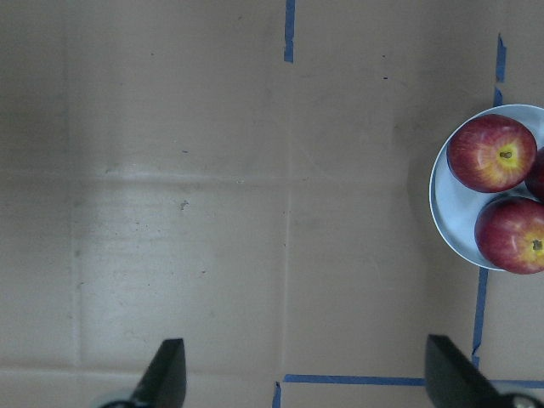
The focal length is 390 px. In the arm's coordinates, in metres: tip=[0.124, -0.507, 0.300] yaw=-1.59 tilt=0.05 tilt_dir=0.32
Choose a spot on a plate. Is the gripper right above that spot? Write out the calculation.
Plate: at (456, 204)
Where the gripper would land: (289, 242)
Offset right in the picture ≈ 0.189 m
Offset up in the picture ≈ 0.042 m
Picture right, in the arm's axes = (cos(yaw), sin(yaw)) = (cos(-1.59), sin(-1.59)) = (-0.019, -1.000)
Picture up, in the arm's axes = (-sin(yaw), cos(yaw)) = (1.000, -0.019)
Move = offset right × picture right + offset up × picture up = 0.189 × (-0.019, -1.000) + 0.042 × (1.000, -0.019) = (0.038, -0.190) m
Goal = tip + move = (0.124, -0.507) + (0.038, -0.190) = (0.162, -0.697) m
Length of the move = √(0.038² + (-0.190)²) = 0.194 m
Lined up (within 0.02 m)? 0.194 ≥ 0.02, so no
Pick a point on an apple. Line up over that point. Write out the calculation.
Apple: at (491, 150)
Where the gripper would land: (289, 242)
Offset right in the picture ≈ 0.194 m
Offset up in the picture ≈ 0.097 m
Picture right, in the arm's axes = (cos(yaw), sin(yaw)) = (cos(-1.59), sin(-1.59)) = (-0.019, -1.000)
Picture up, in the arm's axes = (-sin(yaw), cos(yaw)) = (1.000, -0.019)
Move = offset right × picture right + offset up × picture up = 0.194 × (-0.019, -1.000) + 0.097 × (1.000, -0.019) = (0.093, -0.196) m
Goal = tip + move = (0.124, -0.507) + (0.093, -0.196) = (0.217, -0.703) m
Length of the move = √(0.093² + (-0.196)²) = 0.217 m
Lined up to begin with (within 0.02 m)? 0.217 ≥ 0.02, so no
